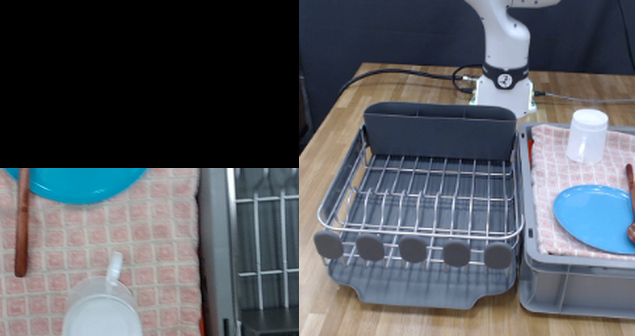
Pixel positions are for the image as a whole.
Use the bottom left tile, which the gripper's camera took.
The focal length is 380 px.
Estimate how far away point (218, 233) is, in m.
0.362
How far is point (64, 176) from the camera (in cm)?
37.4
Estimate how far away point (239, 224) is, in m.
0.450
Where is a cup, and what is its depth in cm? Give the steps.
Location: (102, 330)
Opposite edges: (63, 329), (136, 308)
Size in pixels = sqrt((136 - 63)**2 + (329 - 308)**2) = 76 px
Real size ~ 6.2 cm
Depth = focal length * real size / size in pixels = 380 * 6.2 / 76 = 31.0 cm
